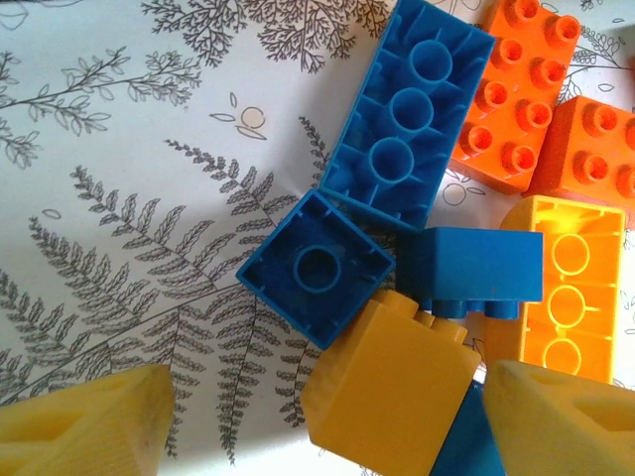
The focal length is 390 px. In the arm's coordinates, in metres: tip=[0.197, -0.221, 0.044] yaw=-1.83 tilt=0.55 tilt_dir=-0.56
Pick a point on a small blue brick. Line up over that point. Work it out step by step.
Small blue brick: at (457, 272)
Where the gripper would land: (322, 371)
Error right in the image ≈ 0.035 m
Error up in the image ≈ 0.026 m
Image right, in the arm's axes = (cos(yaw), sin(yaw)) = (cos(-1.83), sin(-1.83)) = (-0.256, -0.967)
Image up, in the arm's axes = (-sin(yaw), cos(yaw)) = (0.967, -0.256)
Move = error right * image right + error up * image up = 0.035 * (-0.256, -0.967) + 0.026 * (0.967, -0.256) = (0.016, -0.041) m
New position = tip + move = (0.197, -0.221) + (0.016, -0.041) = (0.213, -0.262) m
Length of the move = sqrt(0.016^2 + (-0.041)^2) = 0.044 m
Lined up before the move (within 0.02 m)? 0.044 >= 0.02, so no
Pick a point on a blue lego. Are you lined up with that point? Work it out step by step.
Blue lego: at (318, 268)
Where the gripper would land: (322, 371)
Error right in the image ≈ 0.000 m
Error up in the image ≈ 0.027 m
Image right, in the arm's axes = (cos(yaw), sin(yaw)) = (cos(-1.83), sin(-1.83)) = (-0.256, -0.967)
Image up, in the arm's axes = (-sin(yaw), cos(yaw)) = (0.967, -0.256)
Move = error right * image right + error up * image up = 0.000 * (-0.256, -0.967) + 0.027 * (0.967, -0.256) = (0.026, -0.007) m
New position = tip + move = (0.197, -0.221) + (0.026, -0.007) = (0.223, -0.228) m
Length of the move = sqrt(0.026^2 + (-0.007)^2) = 0.027 m
Lined up (within 0.02 m)? 0.027 >= 0.02, so no
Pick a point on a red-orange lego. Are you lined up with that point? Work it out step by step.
Red-orange lego: at (501, 138)
Where the gripper would land: (322, 371)
Error right in the image ≈ 0.063 m
Error up in the image ≈ 0.070 m
Image right, in the arm's axes = (cos(yaw), sin(yaw)) = (cos(-1.83), sin(-1.83)) = (-0.256, -0.967)
Image up, in the arm's axes = (-sin(yaw), cos(yaw)) = (0.967, -0.256)
Move = error right * image right + error up * image up = 0.063 * (-0.256, -0.967) + 0.070 * (0.967, -0.256) = (0.052, -0.079) m
New position = tip + move = (0.197, -0.221) + (0.052, -0.079) = (0.249, -0.300) m
Length of the move = sqrt(0.052^2 + (-0.079)^2) = 0.095 m
Lined up (within 0.02 m)? 0.095 >= 0.02, so no
